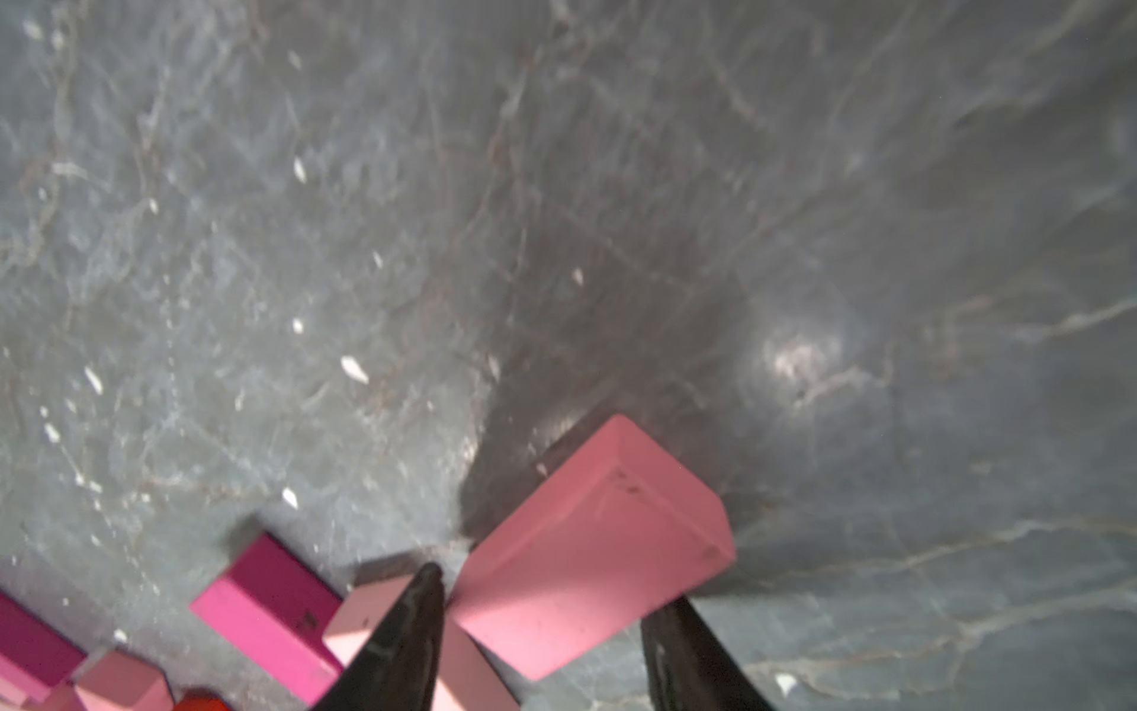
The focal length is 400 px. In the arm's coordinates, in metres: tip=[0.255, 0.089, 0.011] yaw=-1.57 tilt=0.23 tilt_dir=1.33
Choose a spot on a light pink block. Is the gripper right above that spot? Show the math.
Light pink block: at (591, 548)
Spot straight below the gripper: (550, 583)
Gap right in the image ≈ 0.010 m
Gap up in the image ≈ 0.023 m
Image right, in the arm's axes = (cos(yaw), sin(yaw)) = (cos(-1.57), sin(-1.57)) = (0.001, -1.000)
Image up, in the arm's axes = (-sin(yaw), cos(yaw)) = (1.000, 0.001)
Move = gap right * image right + gap up * image up = 0.010 * (0.001, -1.000) + 0.023 * (1.000, 0.001) = (0.023, -0.010) m
Goal = tip + move = (0.255, 0.089) + (0.023, -0.010) = (0.278, 0.079) m
Length of the move = sqrt(0.023^2 + (-0.010)^2) = 0.025 m
Lined up (within 0.02 m)? 0.025 >= 0.02, so no
